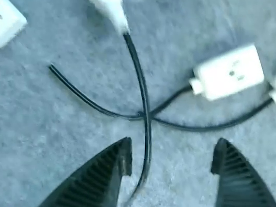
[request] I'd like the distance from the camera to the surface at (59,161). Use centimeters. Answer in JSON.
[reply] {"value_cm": 19.8}
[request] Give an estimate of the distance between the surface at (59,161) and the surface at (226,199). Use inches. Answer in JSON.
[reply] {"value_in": 5.9}
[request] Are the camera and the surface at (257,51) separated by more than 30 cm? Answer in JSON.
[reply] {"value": false}
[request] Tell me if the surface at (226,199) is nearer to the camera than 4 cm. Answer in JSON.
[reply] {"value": false}
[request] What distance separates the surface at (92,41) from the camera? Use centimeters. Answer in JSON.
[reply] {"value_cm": 18.6}
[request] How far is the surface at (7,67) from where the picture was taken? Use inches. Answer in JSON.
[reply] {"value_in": 7.1}
